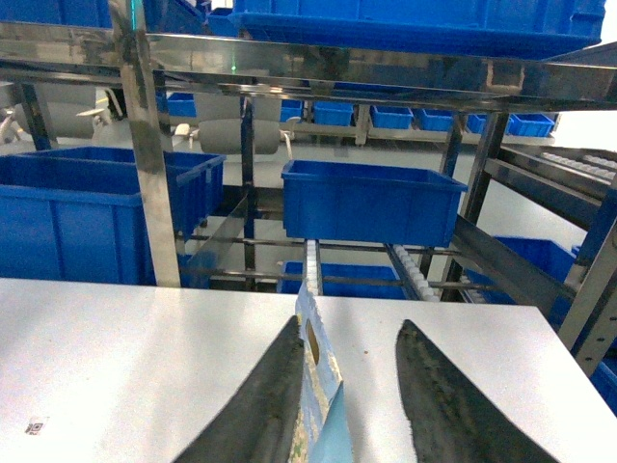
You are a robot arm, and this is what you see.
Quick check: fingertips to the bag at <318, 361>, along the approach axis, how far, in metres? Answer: Roughly 0.14 m ahead of the tips.
